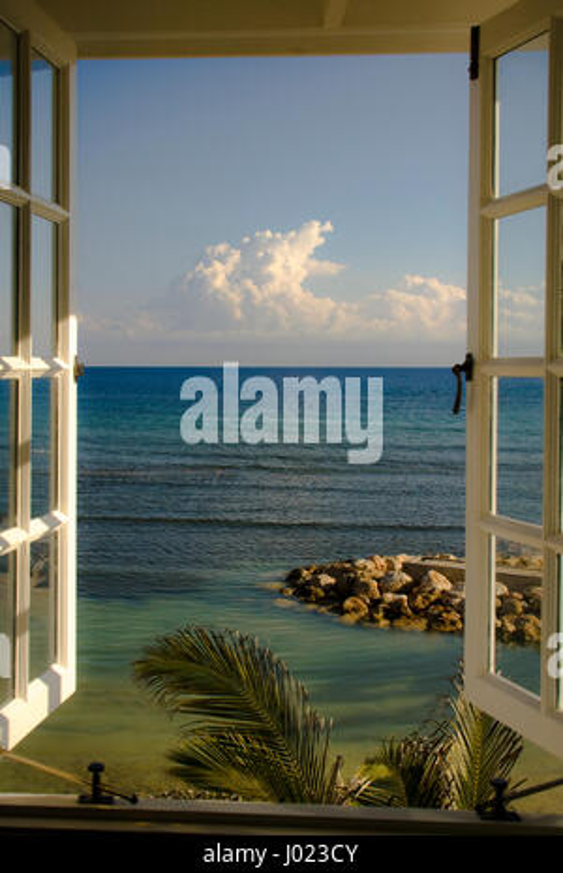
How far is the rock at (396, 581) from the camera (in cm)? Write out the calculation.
Edges: (380, 581), (412, 581)
Actual size ≈ 33.9 cm
Size in the image = 412 - 380 = 32 px
Focal length ≈ 850 px
Depth = focal length * actual size / size in the image = 850 * 33.9 / 32 = 900.5 cm
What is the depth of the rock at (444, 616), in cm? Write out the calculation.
Edges: (428, 618), (463, 618)
Actual size ≈ 34.3 cm
Size in the image = 463 - 428 = 35 px
Depth = focal length * actual size / size in the image = 850 * 34.3 / 35 = 833.0 cm
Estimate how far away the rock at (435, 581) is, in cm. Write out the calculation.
Edges: (421, 583), (452, 583)
Actual size ≈ 33.5 cm
Size in the image = 452 - 421 = 31 px
Depth = focal length * actual size / size in the image = 850 * 33.5 / 31 = 918.5 cm
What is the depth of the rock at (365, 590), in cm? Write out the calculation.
Edges: (354, 591), (379, 591)
Actual size ≈ 27.9 cm
Size in the image = 379 - 354 = 25 px
Depth = focal length * actual size / size in the image = 850 * 27.9 / 25 = 948.6 cm
